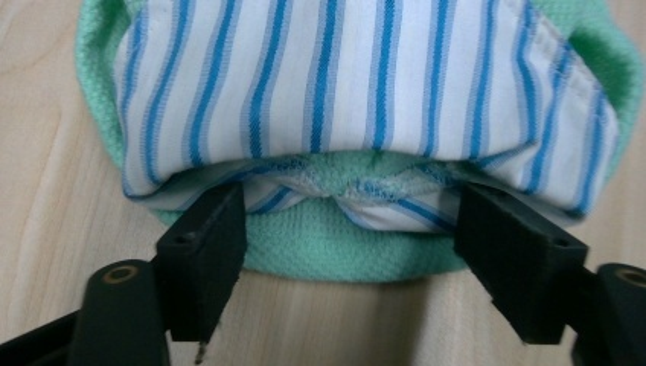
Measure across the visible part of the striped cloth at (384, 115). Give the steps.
Physical size: about 12.0 cm
Endpoints: (121, 115), (614, 115)
Size in the image = 614 - 121 = 493 px
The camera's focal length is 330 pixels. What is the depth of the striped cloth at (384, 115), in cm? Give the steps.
Depth = focal length * physical size / size in the image = 330 * 12.0 / 493 = 8.0 cm
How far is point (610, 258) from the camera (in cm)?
11.8
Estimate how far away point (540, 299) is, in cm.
6.4
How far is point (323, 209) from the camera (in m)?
0.10
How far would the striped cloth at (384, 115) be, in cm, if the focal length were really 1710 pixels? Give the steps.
Depth = focal length * physical size / size in the image = 1710 * 12.0 / 493 = 41.6 cm
